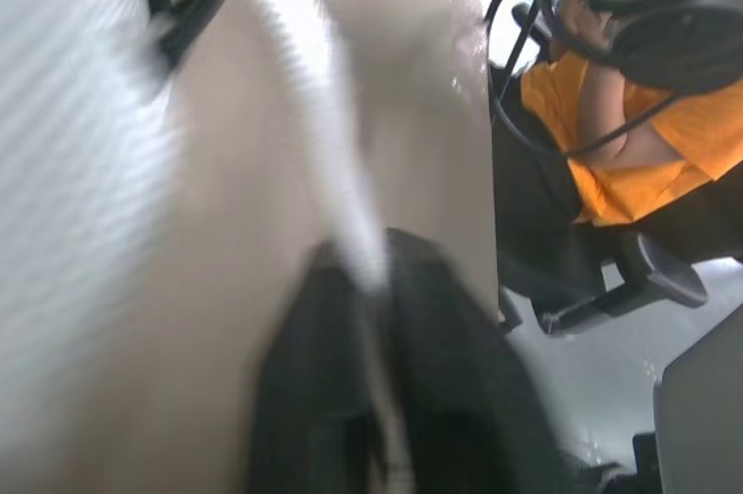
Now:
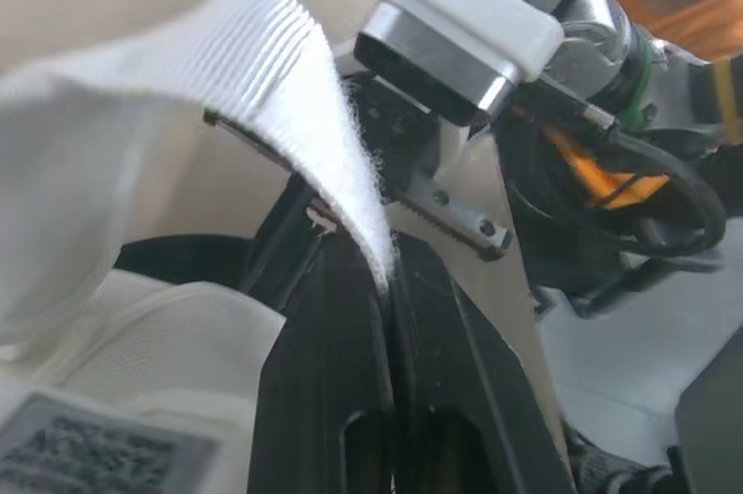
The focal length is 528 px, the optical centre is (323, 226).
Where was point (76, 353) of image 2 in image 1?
out of view
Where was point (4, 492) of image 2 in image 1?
out of view
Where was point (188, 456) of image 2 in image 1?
out of view
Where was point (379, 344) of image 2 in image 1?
on the gripper
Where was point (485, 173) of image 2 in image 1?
[464, 55]
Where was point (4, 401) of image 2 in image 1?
out of view
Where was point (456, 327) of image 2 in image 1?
on the gripper
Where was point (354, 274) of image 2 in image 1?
on the gripper
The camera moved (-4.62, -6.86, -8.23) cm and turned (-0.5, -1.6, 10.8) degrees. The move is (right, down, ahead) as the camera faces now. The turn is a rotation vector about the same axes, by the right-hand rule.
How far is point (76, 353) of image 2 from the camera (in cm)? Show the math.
Match in image 1: out of view, so can't triangulate
Depth ≈ 10.7 cm
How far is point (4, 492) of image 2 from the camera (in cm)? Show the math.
Match in image 1: out of view, so can't triangulate
Depth ≈ 6.5 cm
